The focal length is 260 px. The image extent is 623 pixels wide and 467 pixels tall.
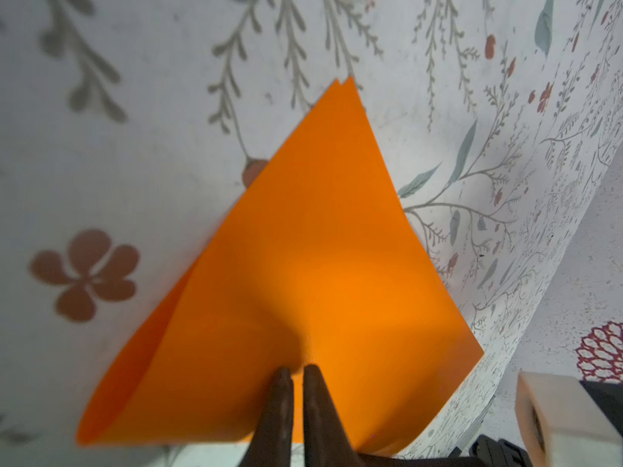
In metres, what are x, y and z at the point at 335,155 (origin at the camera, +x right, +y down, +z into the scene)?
(0.007, -0.021, 0.075)

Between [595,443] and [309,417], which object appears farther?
[595,443]

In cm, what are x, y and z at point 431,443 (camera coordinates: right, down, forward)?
(15.0, 24.7, 33.7)

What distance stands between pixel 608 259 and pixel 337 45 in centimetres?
73.5

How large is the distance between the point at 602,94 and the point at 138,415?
0.41 meters

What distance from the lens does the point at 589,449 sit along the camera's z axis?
9.5cm

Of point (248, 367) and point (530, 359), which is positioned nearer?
point (248, 367)

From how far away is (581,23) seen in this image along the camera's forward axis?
0.531 ft

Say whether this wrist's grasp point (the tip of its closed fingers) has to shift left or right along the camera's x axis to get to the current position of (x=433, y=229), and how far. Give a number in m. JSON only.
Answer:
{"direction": "right", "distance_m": 0.066}

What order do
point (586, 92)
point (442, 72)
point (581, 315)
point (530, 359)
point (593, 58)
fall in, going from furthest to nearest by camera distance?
1. point (530, 359)
2. point (581, 315)
3. point (586, 92)
4. point (593, 58)
5. point (442, 72)

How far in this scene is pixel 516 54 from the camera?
4.89 inches

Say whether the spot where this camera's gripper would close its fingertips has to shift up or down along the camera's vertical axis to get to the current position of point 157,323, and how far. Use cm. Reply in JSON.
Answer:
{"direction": "up", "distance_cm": 3.0}

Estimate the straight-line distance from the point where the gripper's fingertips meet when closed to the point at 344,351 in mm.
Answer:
28

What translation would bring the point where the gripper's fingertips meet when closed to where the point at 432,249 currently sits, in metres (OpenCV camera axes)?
(0.067, -0.042, 0.045)

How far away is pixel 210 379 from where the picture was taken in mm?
73

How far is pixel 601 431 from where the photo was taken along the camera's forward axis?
0.10 metres

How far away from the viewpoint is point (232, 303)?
6.9 cm

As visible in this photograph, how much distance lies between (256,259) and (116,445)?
0.06 meters

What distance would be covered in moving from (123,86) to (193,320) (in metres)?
0.05

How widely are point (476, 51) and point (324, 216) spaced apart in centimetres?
8.8

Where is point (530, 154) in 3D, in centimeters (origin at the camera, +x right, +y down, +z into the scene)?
(15.1, -5.1, 18.6)

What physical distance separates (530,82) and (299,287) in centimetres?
16.4

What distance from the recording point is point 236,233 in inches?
2.50

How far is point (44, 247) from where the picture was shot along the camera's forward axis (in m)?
0.04

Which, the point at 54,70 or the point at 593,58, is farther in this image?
the point at 593,58

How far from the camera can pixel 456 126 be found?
11.2 cm

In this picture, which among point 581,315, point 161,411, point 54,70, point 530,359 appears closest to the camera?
point 54,70
